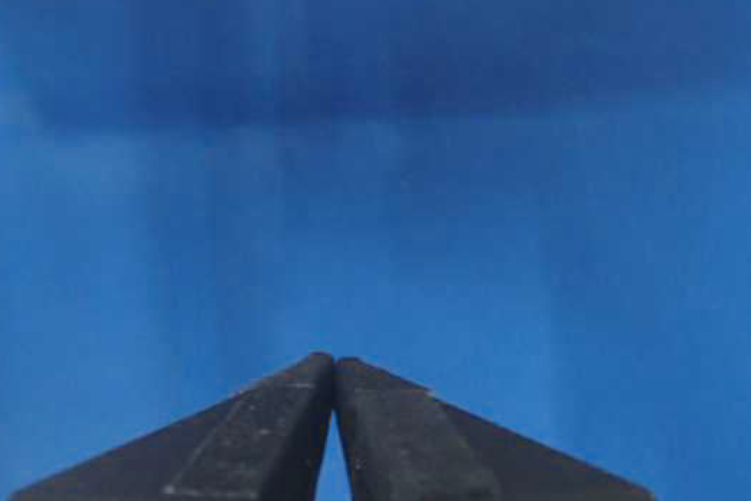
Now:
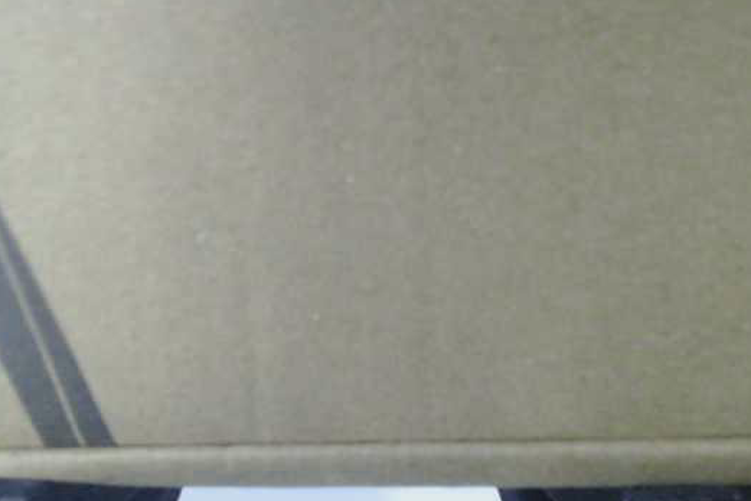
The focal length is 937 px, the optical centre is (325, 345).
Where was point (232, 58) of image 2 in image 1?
out of view
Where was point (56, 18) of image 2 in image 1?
out of view
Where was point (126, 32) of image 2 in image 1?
out of view
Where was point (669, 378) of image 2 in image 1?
out of view
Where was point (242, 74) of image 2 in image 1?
out of view
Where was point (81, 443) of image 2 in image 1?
out of view
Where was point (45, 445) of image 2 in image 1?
out of view
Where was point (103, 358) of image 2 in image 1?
out of view
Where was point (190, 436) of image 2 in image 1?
out of view
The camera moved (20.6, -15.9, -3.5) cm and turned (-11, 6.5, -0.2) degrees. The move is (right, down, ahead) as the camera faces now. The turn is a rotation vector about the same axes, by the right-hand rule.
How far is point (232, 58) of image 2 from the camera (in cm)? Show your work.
In image 1: out of view, so can't triangulate
Depth: about 8.0 cm
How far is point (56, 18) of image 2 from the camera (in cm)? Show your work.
In image 1: out of view, so can't triangulate
Depth: about 7.9 cm
